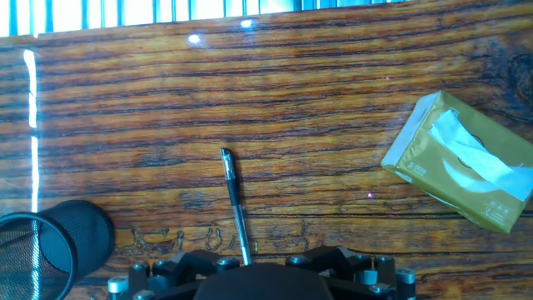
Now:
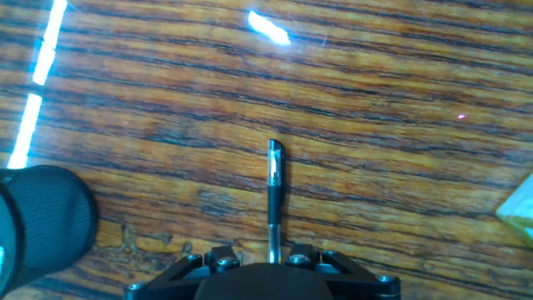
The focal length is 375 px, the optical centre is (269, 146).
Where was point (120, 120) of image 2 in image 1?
[113, 157]
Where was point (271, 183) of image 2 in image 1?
[228, 178]
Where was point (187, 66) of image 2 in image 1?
[152, 109]
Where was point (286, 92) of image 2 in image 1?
[226, 113]
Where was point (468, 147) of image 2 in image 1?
[355, 124]
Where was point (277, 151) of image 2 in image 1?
[227, 155]
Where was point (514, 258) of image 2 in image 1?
[399, 191]
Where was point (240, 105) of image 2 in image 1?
[195, 129]
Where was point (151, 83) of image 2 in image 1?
[129, 127]
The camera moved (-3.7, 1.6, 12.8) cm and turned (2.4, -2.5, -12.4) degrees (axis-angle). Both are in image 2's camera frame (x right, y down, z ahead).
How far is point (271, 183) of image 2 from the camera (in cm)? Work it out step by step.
Match in image 1: (228, 178)
Lens distortion: small
Corrected for the turn = (228, 178) rotated by (-2.4, 2.5, 12.4) degrees = (237, 186)
Disparity in x = 237 - 271 = -34 px
Pixels from centre = 237 - 269 = -32 px
Depth = (focal length * move right - pixels from centre * move ahead) / disparity = (375 * (-3.7) - (-32) * 12.8) / (-34) = (-1387.5 - (-409.6)) / (-34) = -977.9 / (-34) = 28.8 cm
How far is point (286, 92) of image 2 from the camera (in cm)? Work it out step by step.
Match in image 1: (226, 113)
Lens distortion: small
Corrected for the turn = (226, 113) rotated by (-2.4, 2.5, 12.4) degrees = (249, 122)
Disparity in x = 249 - 286 = -37 px
Pixels from centre = 249 - 269 = -20 px
Depth = (focal length * move right - pixels from centre * move ahead) / disparity = (375 * (-3.7) - (-20) * 12.8) / (-37) = (-1387.5 - (-256)) / (-37) = -1131.5 / (-37) = 30.6 cm
